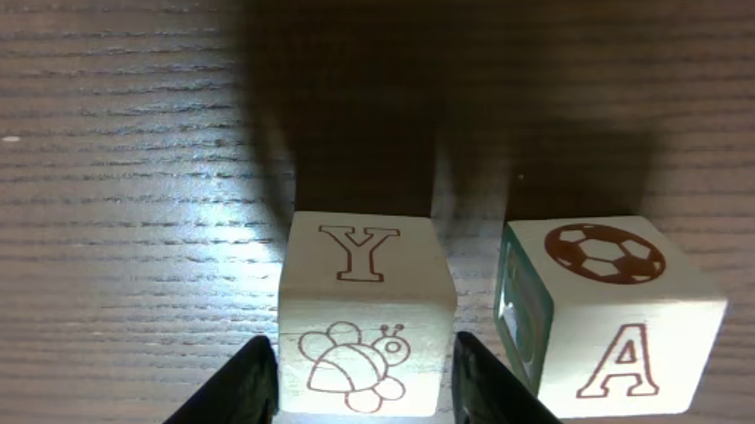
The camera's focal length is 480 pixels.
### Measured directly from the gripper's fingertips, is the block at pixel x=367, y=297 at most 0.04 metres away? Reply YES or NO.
YES

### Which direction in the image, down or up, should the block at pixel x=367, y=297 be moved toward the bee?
Down

